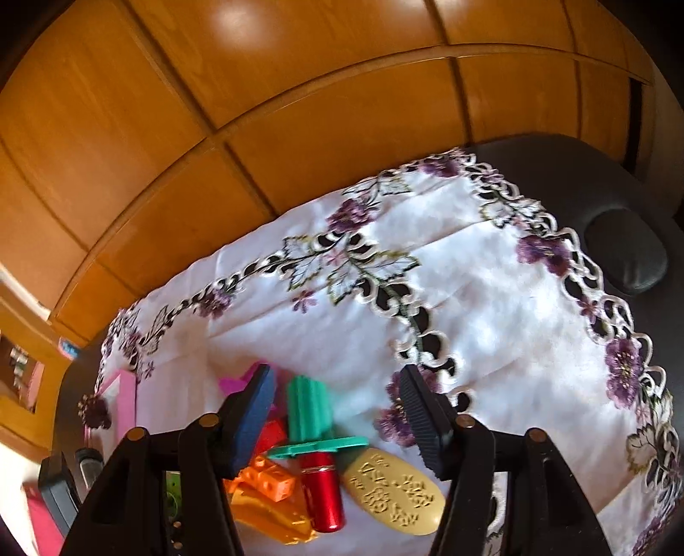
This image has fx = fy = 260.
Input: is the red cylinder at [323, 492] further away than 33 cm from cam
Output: no
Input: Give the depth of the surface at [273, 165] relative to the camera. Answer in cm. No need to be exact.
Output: 37 cm
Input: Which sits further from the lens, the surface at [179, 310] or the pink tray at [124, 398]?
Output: the surface at [179, 310]
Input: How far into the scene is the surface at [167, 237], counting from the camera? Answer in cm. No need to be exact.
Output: 42 cm
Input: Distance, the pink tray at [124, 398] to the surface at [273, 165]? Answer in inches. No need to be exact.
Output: 17 in
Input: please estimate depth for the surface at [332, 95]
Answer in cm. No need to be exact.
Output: 30 cm
